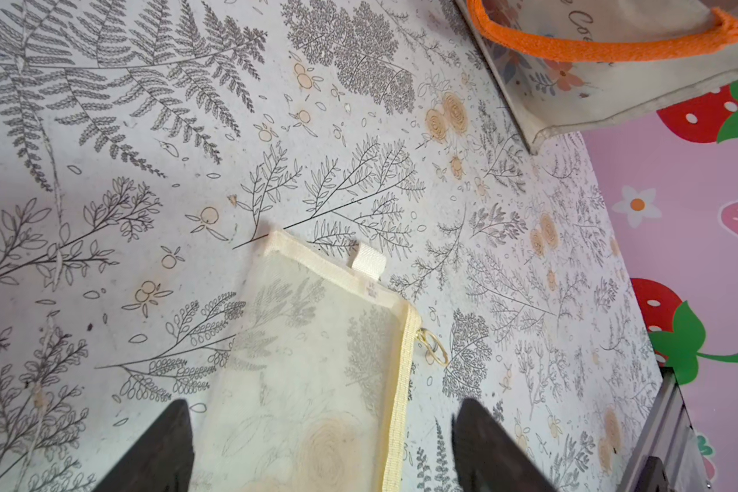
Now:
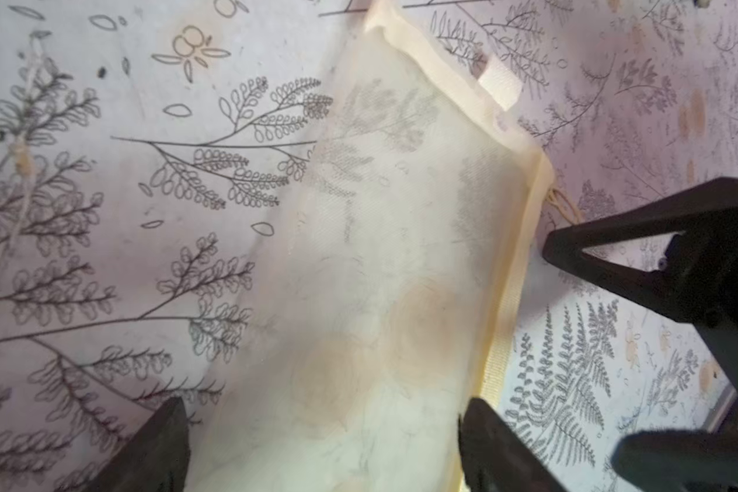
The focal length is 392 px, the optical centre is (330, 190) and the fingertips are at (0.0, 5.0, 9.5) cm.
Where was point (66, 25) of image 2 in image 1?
[68, 303]
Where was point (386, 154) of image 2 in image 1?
[287, 330]
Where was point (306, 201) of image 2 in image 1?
[230, 380]
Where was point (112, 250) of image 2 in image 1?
[93, 447]
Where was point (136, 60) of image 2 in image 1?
[111, 313]
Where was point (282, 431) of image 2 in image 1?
out of view
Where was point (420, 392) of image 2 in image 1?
out of view
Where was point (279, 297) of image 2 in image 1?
[212, 458]
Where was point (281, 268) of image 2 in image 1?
[213, 434]
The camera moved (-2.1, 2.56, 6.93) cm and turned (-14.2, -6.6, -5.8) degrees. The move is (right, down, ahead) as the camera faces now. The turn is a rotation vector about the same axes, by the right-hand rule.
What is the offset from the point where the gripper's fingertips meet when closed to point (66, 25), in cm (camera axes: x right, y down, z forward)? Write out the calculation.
In image 1: (68, 303)
Lens distortion: small, but non-square pixels can throw off triangulation
Depth by eye: about 8.4 cm
Right of the camera: about -5.7 cm
Down from the camera: about -3.3 cm
From the fingertips = (right, down, depth) - fingertips = (-5.7, -3.3, 8.4) - (0.0, 5.0, 9.5) = (-5.7, -8.3, -1.1) cm
Would the fingertips close on that exact spot? no
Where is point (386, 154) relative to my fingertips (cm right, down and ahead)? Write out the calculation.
In image 1: (287, 330)
Lens distortion: small, but non-square pixels can throw off triangulation
Depth by eye: about 13.2 cm
Right of the camera = (x - centre x) * depth / focal length = (386 - 330) * 13.2 / 392 = 1.9 cm
Down from the camera = (y - centre y) * depth / focal length = (154 - 190) * 13.2 / 392 = -1.2 cm
From the fingertips = (right, down, depth) - fingertips = (1.9, -1.2, 13.2) - (0.0, 5.0, 9.5) = (1.9, -6.2, 3.7) cm
Would the fingertips close on that exact spot? no
